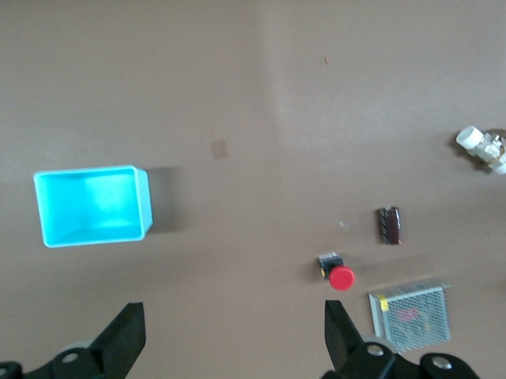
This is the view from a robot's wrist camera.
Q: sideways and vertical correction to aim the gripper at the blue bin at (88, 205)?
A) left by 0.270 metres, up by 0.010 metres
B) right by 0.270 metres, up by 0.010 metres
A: A
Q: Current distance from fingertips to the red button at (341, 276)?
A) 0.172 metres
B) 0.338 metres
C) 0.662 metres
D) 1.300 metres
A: B
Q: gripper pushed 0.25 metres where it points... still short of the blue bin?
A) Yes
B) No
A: A
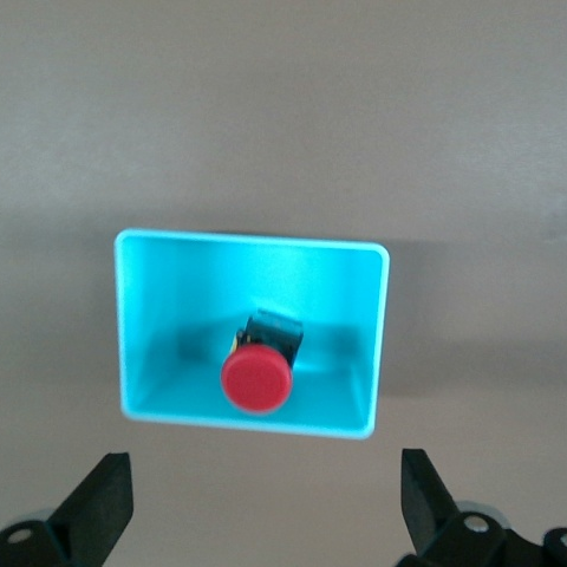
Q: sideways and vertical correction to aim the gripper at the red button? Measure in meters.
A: left by 0.012 metres, up by 0.010 metres
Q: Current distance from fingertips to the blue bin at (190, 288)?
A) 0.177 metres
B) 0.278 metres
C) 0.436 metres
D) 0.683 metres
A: A
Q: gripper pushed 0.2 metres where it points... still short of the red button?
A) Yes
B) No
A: B
